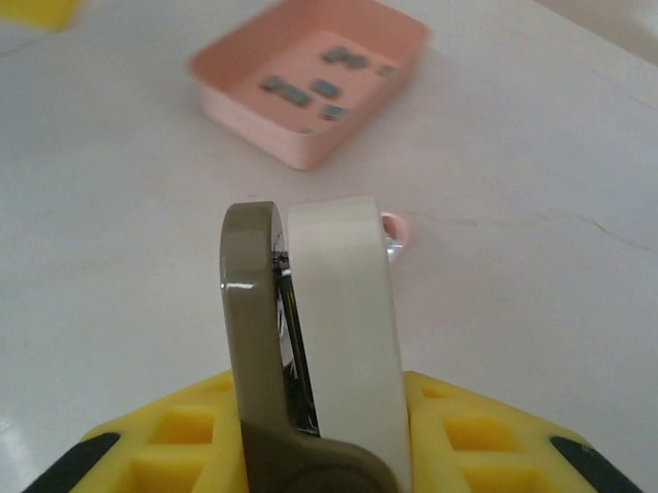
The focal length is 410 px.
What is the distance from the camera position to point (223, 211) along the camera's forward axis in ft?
0.942

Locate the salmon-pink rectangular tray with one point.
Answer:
[257, 111]

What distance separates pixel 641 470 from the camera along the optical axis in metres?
0.212

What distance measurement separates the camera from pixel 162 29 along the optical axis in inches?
15.88

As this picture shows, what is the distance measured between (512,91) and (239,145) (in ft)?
0.847

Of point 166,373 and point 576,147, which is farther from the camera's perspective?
point 576,147

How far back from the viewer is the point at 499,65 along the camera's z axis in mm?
398

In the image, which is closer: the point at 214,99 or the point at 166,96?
the point at 214,99

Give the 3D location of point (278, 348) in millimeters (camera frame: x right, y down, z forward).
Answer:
(-8, 17, 66)

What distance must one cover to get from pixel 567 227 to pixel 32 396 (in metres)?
0.358

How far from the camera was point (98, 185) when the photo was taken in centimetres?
29.4

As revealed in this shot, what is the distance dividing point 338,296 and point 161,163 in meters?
0.284

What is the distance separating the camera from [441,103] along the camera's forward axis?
36.2cm

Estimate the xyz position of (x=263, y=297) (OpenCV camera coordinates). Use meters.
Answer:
(-0.010, 0.008, 0.065)

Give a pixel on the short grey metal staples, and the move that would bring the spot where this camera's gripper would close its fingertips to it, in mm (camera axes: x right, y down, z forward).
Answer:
(283, 89), offset (-39, -170, 256)

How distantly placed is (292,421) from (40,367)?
22.5 cm

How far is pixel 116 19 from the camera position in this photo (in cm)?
40.9

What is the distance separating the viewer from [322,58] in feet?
1.251

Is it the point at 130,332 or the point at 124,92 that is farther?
the point at 124,92
